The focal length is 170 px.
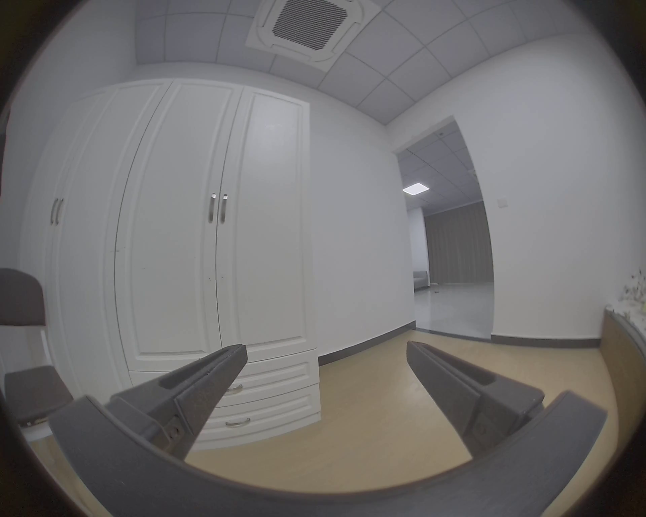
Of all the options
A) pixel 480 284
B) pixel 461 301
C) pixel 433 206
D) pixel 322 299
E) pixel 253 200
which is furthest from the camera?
pixel 433 206

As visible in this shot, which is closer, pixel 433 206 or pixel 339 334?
pixel 339 334

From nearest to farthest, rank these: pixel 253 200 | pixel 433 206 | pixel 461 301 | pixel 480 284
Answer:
pixel 253 200 < pixel 461 301 < pixel 480 284 < pixel 433 206

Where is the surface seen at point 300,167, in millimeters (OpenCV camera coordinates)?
(-105, -432, 769)

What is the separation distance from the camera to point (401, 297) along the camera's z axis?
1887 millimetres

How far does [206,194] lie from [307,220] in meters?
0.433

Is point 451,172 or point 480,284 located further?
point 480,284

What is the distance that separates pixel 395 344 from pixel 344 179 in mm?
1742

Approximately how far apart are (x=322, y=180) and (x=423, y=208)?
15.701ft

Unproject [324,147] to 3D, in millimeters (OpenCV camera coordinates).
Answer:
(20, -1046, 1491)

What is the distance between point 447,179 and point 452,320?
10.811 ft

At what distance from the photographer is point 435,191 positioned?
3961mm

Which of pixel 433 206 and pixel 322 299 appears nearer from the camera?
pixel 322 299

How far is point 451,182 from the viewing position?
3483mm

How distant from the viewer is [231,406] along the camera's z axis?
52.2cm

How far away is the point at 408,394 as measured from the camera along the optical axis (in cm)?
83.9

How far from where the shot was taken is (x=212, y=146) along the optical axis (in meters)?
0.574

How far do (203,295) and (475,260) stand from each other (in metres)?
5.905

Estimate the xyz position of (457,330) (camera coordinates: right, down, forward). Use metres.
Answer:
(1.612, 0.855, 1.682)

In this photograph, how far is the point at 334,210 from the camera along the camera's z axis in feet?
4.868

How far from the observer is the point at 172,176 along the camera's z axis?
49.5cm

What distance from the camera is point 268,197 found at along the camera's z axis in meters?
0.686

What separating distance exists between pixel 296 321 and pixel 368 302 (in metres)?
1.076
